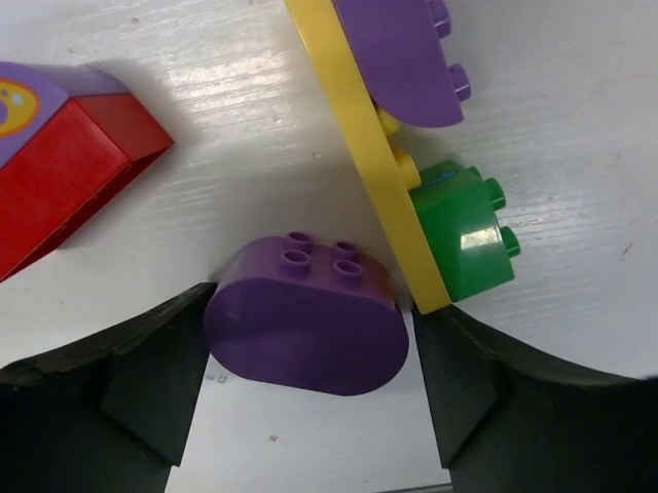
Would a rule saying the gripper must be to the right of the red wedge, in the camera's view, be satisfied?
yes
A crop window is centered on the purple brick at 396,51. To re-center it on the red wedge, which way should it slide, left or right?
left
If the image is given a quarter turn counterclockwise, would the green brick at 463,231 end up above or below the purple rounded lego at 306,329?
above
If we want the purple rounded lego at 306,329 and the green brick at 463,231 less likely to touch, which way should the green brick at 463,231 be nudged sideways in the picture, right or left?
right
